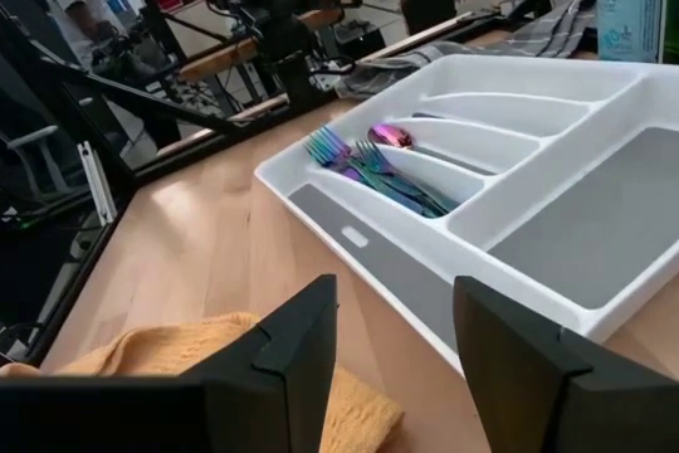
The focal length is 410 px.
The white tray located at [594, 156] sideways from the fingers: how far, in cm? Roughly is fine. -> Right: 19 cm
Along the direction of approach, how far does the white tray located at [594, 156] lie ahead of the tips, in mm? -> 244 mm
